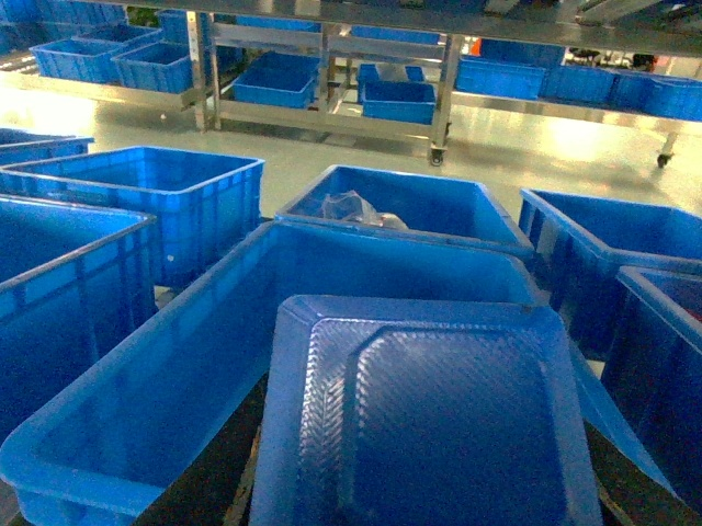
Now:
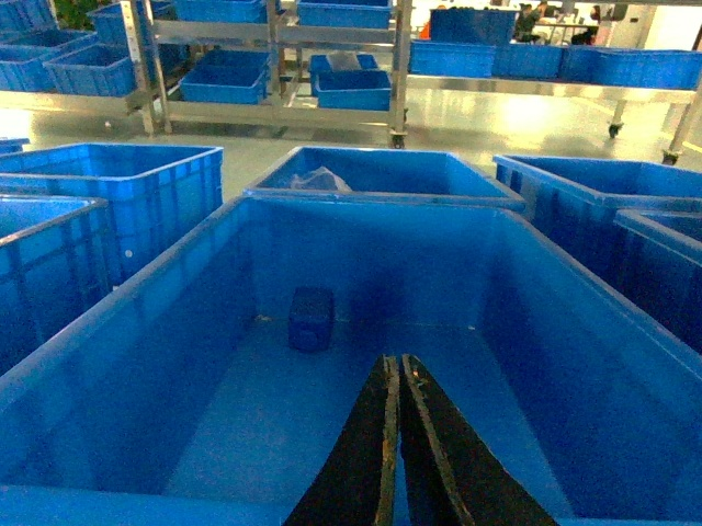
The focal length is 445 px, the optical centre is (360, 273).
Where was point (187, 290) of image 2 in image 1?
[215, 311]
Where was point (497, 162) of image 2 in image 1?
[523, 197]
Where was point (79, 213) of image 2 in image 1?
[132, 229]
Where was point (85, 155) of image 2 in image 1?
[140, 157]
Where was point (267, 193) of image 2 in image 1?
[295, 220]
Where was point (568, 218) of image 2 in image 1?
[578, 265]
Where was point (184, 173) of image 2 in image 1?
[227, 186]
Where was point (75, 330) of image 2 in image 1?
[125, 349]
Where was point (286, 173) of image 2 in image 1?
[319, 192]
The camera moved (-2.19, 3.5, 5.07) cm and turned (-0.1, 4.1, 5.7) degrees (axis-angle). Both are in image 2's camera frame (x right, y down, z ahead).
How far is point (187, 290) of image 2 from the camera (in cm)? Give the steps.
Same point in image 1: (215, 311)
Lens distortion: small
Without the rotation = (215, 311) rotated by (0.1, -4.1, -5.7) degrees = (184, 327)
Parallax in y = 327 - 290 = 37 px
Pixels from centre = 327 - 273 = 54 px
Depth = (focal length * move down - pixels from centre * move ahead) / parallax = (445 * 3.5 - 54 * 5.07) / 37 = (1557.5 - 273.78) / 37 = 1283.72 / 37 = 34.7 cm
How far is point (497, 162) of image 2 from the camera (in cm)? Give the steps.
Same point in image 1: (523, 197)
Lens distortion: small
Without the rotation = (523, 197) rotated by (0.1, -4.1, -5.7) degrees = (480, 184)
Parallax in y = 184 - 162 = 22 px
Pixels from centre = 184 - 273 = -89 px
Depth = (focal length * move down - pixels from centre * move ahead) / parallax = (445 * 3.5 - (-89) * 5.07) / 22 = (1557.5 - (-451.23)) / 22 = 2008.73 / 22 = 91.3 cm
